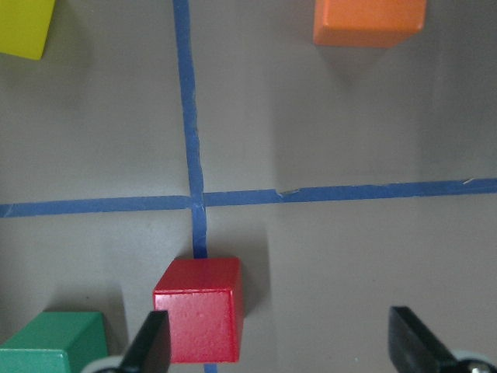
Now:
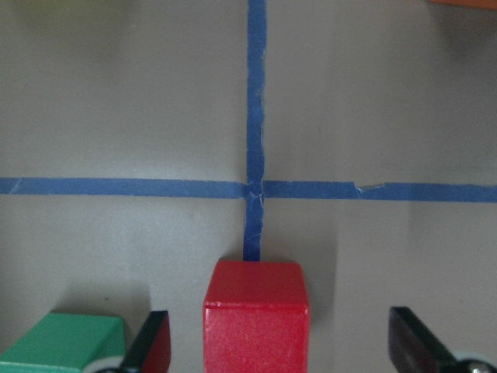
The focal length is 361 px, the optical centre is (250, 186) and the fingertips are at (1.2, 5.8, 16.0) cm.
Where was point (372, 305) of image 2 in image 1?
[301, 288]
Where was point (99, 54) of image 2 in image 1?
[65, 102]
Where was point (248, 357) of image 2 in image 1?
[190, 332]
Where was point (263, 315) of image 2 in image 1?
[199, 297]
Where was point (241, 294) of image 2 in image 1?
[184, 283]
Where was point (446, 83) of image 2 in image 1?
[339, 106]
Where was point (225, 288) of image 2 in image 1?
[172, 279]
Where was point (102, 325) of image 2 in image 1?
[85, 319]
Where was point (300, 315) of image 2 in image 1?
[227, 296]
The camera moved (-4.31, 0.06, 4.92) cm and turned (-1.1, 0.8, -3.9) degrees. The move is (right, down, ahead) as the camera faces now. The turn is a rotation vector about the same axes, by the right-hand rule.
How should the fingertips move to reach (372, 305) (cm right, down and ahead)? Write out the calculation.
In image 1: (301, 288)
Lens distortion: small
Corrected for the turn = (301, 288) rotated by (1.1, -0.8, 3.9) degrees = (289, 283)
Disparity in x = 289 - 372 = -83 px
Pixels from centre = 289 - 250 = 39 px
Depth = (focal length * move right - pixels from centre * move ahead) / disparity = (361 * (-4.31) - 39 * 4.92) / (-83) = (-1555.91 - 191.88) / (-83) = -1747.79 / (-83) = 21.1 cm
Right of the camera = (x - centre x) * depth / focal length = (372 - 250) * 21.1 / 361 = 7.1 cm
Down from the camera = (y - centre y) * depth / focal length = (305 - 186) * 21.1 / 361 = 7.0 cm
Offset = (right, down, depth) - fingertips = (7.1, 7.0, 21.1) - (1.2, 5.8, 16.0) = (5.9, 1.2, 5.1) cm
Between the fingers? no
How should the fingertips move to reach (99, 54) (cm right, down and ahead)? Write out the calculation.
In image 1: (65, 102)
Lens distortion: small
Corrected for the turn = (65, 102) rotated by (1.1, -0.8, 3.9) degrees = (64, 81)
Disparity in x = 64 - 99 = -35 px
Pixels from centre = 64 - 250 = -186 px
Depth = (focal length * move right - pixels from centre * move ahead) / disparity = (361 * (-4.31) - (-186) * 4.92) / (-35) = (-1555.91 - (-915.12)) / (-35) = -640.79 / (-35) = 18.3 cm
Right of the camera = (x - centre x) * depth / focal length = (99 - 250) * 18.3 / 361 = -7.7 cm
Down from the camera = (y - centre y) * depth / focal length = (54 - 186) * 18.3 / 361 = -6.7 cm
Offset = (right, down, depth) - fingertips = (-7.7, -6.7, 18.3) - (1.2, 5.8, 16.0) = (-8.9, -12.5, 2.3) cm
Between the fingers? no
